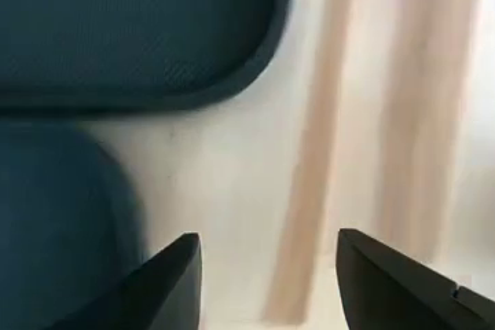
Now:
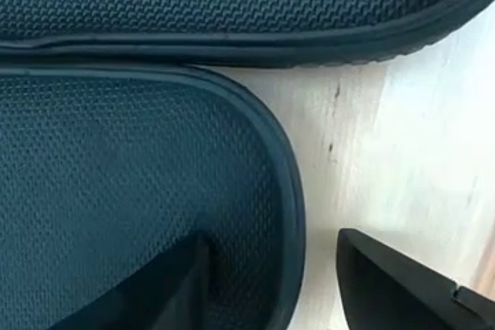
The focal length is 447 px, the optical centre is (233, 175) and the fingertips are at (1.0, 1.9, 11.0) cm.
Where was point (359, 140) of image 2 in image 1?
[192, 169]
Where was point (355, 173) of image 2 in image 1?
[191, 193]
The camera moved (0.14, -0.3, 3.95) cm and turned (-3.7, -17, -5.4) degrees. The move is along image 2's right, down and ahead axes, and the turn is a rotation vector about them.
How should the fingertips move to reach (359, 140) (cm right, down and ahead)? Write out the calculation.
Same point in image 1: (192, 169)
Lens distortion: small
Without the rotation = (192, 169) rotated by (3.7, 17, 5.4) degrees = (328, 142)
Parallax in x = 328 - 359 = -31 px
Pixels from centre = 328 - 233 = 95 px
Depth = (focal length · move right - pixels from centre · move ahead) / parallax = (447 · 0.14 - 95 · 3.95) / (-31) = (62.58 - 375.25) / (-31) = -312.67 / (-31) = 10.1 cm
Right of the camera = (x - centre x) · depth / focal length = (359 - 233) · 10.1 / 447 = 2.8 cm
Down from the camera = (y - centre y) · depth / focal length = (140 - 175) · 10.1 / 447 = -0.8 cm
Offset = (right, down, depth) - fingertips = (2.8, -0.8, 10.1) - (1.0, 1.9, 11.0) = (1.8, -2.7, -0.9) cm
Would closing now pinch that exact spot? no
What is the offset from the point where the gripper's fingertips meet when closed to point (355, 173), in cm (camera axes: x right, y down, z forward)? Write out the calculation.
Same point in image 1: (191, 193)
Lens distortion: small
Without the rotation = (191, 193) rotated by (3.7, 17, 5.4) degrees = (325, 166)
Parallax in x = 325 - 355 = -30 px
Pixels from centre = 325 - 233 = 92 px
Depth = (focal length · move right - pixels from centre · move ahead) / parallax = (447 · 0.14 - 92 · 3.95) / (-30) = (62.58 - 363.4) / (-30) = -300.82 / (-30) = 10.0 cm
Right of the camera = (x - centre x) · depth / focal length = (355 - 233) · 10.0 / 447 = 2.7 cm
Down from the camera = (y - centre y) · depth / focal length = (173 - 175) · 10.0 / 447 = 0.0 cm
Offset = (right, down, depth) - fingertips = (2.7, 0.0, 10.0) - (1.0, 1.9, 11.0) = (1.7, -1.9, -1.0) cm
Would closing now pinch that exact spot? no
